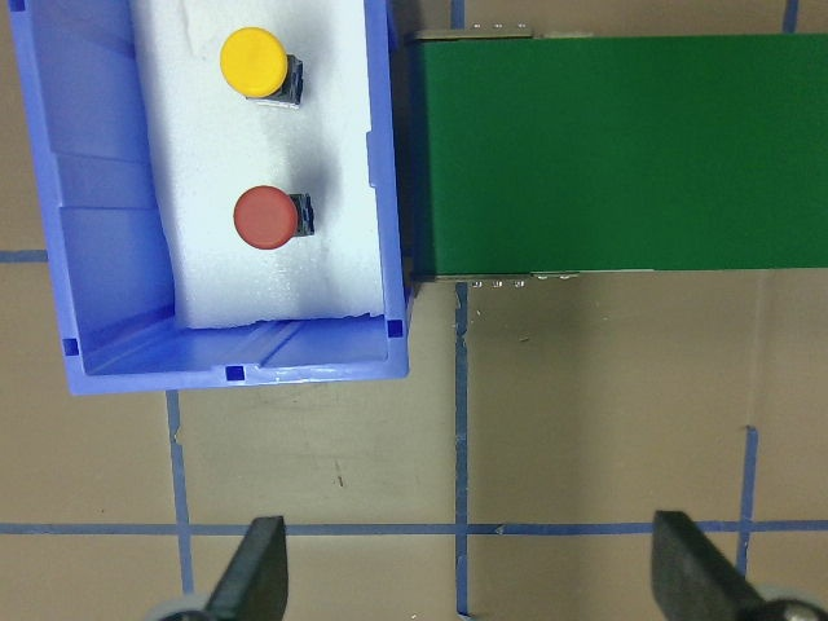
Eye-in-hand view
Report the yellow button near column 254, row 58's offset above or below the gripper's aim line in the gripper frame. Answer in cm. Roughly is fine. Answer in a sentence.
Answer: The up/down move of the end effector in its own frame that lines it up with the yellow button near column 254, row 58 is 18 cm up.
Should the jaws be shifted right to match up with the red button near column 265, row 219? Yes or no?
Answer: no
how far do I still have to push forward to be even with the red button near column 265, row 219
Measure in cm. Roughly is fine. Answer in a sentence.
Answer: The remaining forward travel before the fingers are even with the red button near column 265, row 219 is 21 cm.
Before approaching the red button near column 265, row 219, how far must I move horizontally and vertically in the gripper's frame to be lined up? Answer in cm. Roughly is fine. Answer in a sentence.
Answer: In the tool frame, pointing the fingers straight at the red button near column 265, row 219 calls for a shift of 11 cm left and 9 cm up.
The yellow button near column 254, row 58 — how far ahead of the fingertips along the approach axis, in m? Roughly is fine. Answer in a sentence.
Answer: In the pointing direction, the distance still to close between the jaws and the yellow button near column 254, row 58 is 0.21 m.
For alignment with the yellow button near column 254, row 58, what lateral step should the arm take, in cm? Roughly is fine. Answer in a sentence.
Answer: The left/right gap between the gripper fingers and the yellow button near column 254, row 58 measures 11 cm left.
